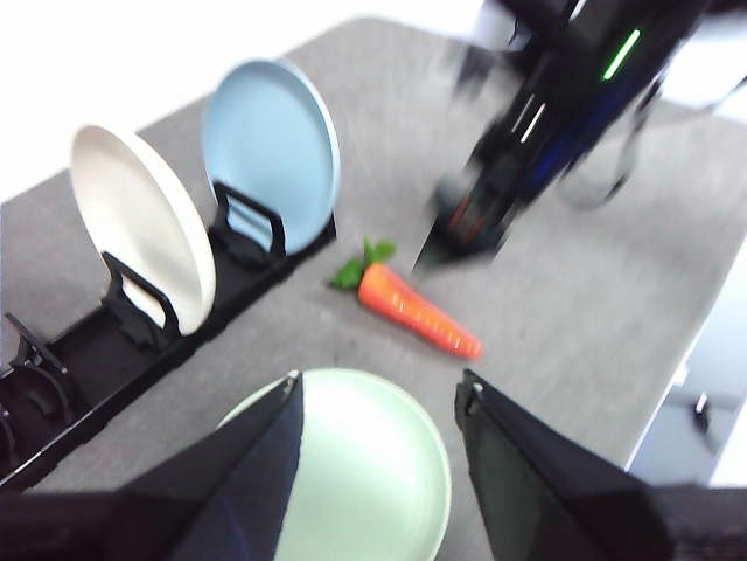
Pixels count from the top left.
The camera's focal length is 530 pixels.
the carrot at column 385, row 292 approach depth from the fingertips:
0.378 m
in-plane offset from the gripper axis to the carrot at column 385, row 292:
right 0.004 m and down 0.125 m
